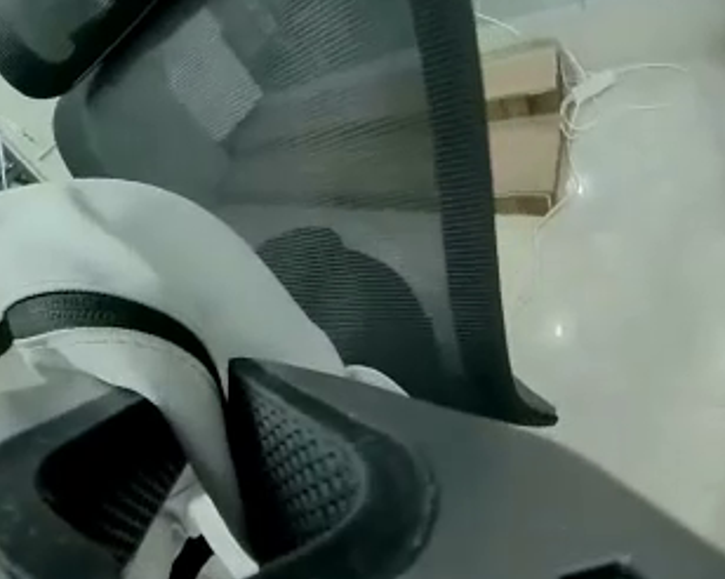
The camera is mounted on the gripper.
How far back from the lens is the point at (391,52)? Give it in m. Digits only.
0.205
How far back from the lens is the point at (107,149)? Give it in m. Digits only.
0.338
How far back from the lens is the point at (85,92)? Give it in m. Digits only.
0.289
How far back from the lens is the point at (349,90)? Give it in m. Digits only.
0.232
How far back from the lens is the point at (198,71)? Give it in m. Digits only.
0.252
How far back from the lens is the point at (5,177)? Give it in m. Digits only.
1.433
